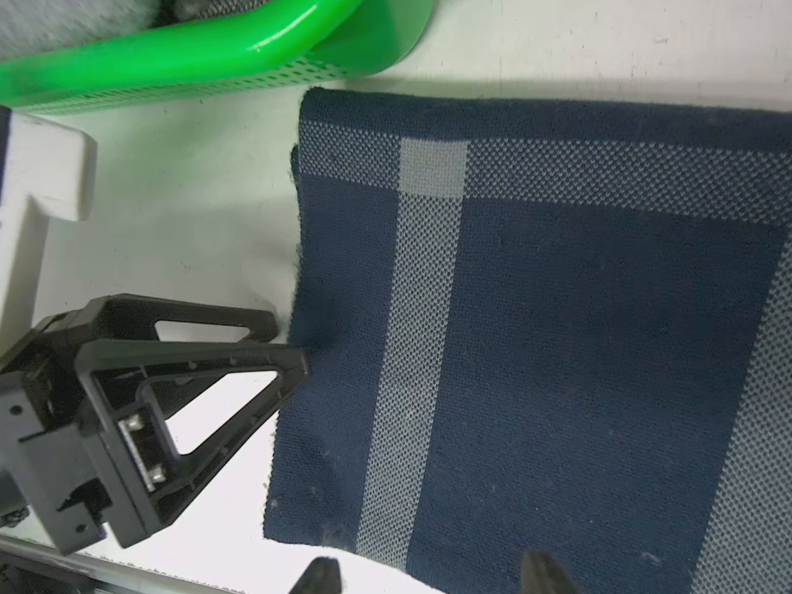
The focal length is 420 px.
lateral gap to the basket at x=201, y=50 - 6.4 cm left.
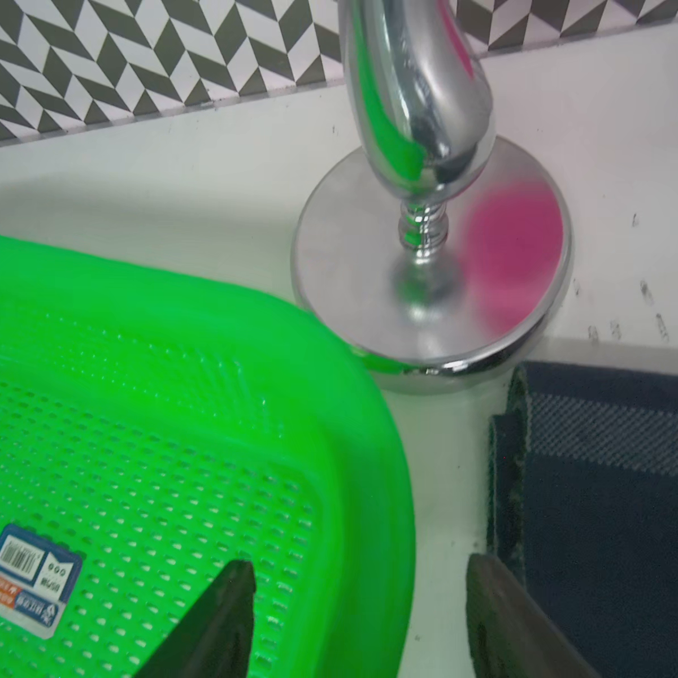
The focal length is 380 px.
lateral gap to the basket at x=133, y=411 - 10.9 cm left.
